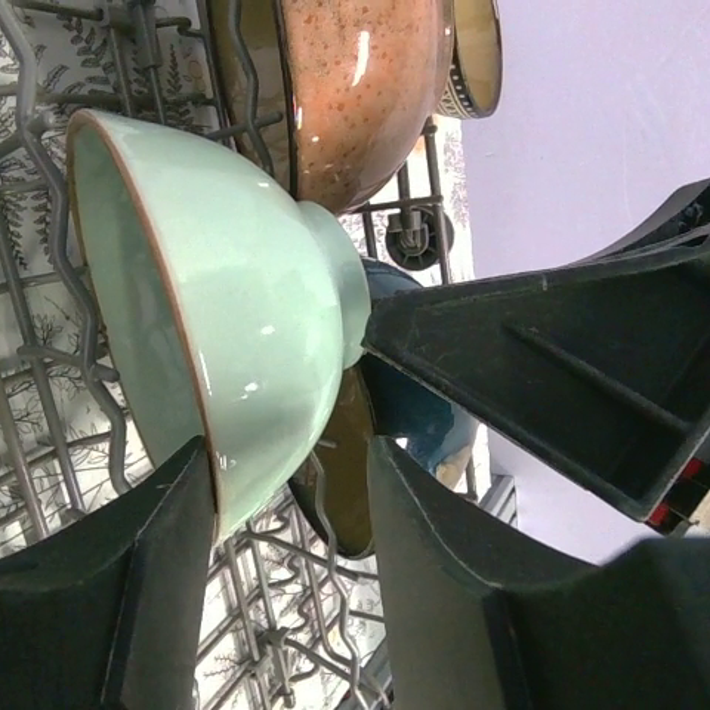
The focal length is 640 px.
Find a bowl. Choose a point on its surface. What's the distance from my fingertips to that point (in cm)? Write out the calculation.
Where the fingertips would meet: at (295, 442), depth ≈ 14.9 cm
Bowl: at (225, 272), depth ≈ 13.1 cm
Forward = object depth - fingertip depth = 13.1 - 14.9 = -1.8 cm
Right of the fingertips ≈ -1.4 cm
Down from the fingertips ≈ -3.7 cm
Total distance = sqrt(forward^2 + right^2 + down^2) = sqrt((-1.8)^2 + (-1.4)^2 + (-3.7)^2) = 4.3 cm
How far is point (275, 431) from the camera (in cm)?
14.4
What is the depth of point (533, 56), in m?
0.599
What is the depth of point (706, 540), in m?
0.035
